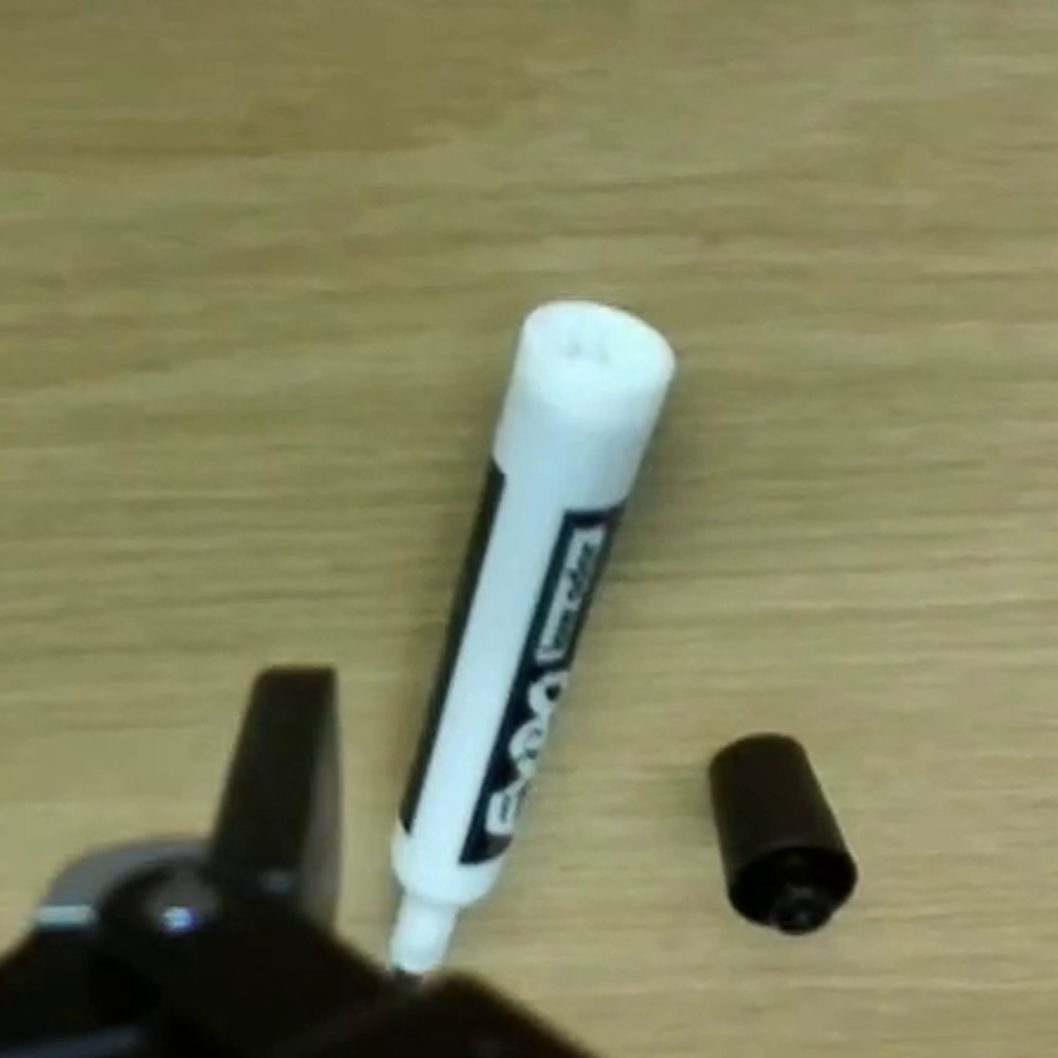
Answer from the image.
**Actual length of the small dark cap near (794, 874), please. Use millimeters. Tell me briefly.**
Taking its longest dimension, the small dark cap near (794, 874) measures about 30 millimeters.

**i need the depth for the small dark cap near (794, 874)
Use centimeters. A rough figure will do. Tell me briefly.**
The distance from the camera to the small dark cap near (794, 874) is 24 centimeters.

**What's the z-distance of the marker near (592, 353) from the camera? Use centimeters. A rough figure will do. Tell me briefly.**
The distance between the lens and the marker near (592, 353) is 20 centimeters.

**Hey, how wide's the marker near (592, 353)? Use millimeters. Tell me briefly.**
The width of the marker near (592, 353) is 16 millimeters.

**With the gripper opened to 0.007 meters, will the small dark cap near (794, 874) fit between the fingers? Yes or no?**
no

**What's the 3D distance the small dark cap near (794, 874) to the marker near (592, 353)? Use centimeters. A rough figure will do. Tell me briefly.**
The distance from the small dark cap near (794, 874) to the marker near (592, 353) is 9 centimeters.

